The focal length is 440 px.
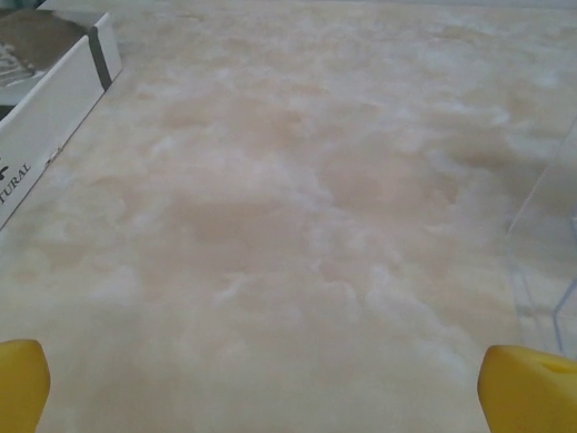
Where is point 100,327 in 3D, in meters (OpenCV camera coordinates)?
(-0.075, 0.044, 0.169)

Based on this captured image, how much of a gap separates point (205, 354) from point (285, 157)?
118 mm

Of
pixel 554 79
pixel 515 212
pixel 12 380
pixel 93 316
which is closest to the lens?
pixel 12 380

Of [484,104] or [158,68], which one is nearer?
[484,104]

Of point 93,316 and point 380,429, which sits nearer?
point 380,429

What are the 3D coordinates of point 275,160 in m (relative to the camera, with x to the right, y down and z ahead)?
(-0.008, -0.030, 0.239)

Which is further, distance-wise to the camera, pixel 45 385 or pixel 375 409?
pixel 375 409

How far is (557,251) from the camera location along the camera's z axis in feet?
0.664

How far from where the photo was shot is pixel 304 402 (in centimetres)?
15.3

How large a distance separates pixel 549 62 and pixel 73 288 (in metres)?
0.338

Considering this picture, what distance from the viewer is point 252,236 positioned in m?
0.203

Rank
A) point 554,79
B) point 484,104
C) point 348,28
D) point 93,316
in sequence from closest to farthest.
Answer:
point 93,316 < point 484,104 < point 554,79 < point 348,28

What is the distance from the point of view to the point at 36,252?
0.192 metres

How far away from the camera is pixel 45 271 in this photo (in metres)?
0.186

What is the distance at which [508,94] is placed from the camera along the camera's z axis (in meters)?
0.289

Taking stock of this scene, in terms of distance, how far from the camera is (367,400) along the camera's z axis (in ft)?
0.509

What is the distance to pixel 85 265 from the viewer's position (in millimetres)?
189

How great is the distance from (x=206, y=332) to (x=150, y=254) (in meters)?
0.048

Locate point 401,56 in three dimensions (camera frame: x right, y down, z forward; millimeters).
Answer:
(82, -116, 320)

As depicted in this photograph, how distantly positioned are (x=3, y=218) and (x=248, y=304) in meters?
0.127

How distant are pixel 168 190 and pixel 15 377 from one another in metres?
0.148

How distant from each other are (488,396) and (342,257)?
0.105 meters

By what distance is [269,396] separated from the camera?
154mm
